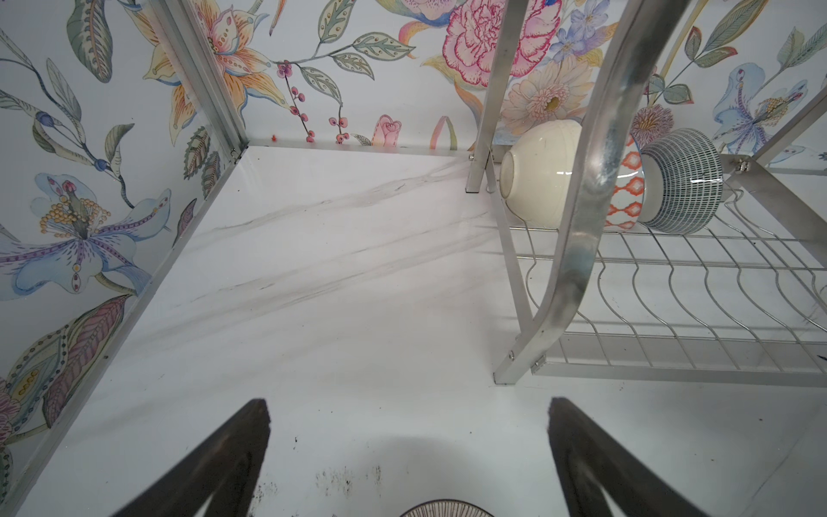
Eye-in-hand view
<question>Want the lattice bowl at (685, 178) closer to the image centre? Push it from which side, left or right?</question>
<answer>Right.</answer>
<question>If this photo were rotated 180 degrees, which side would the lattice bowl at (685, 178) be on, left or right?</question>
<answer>Left.</answer>
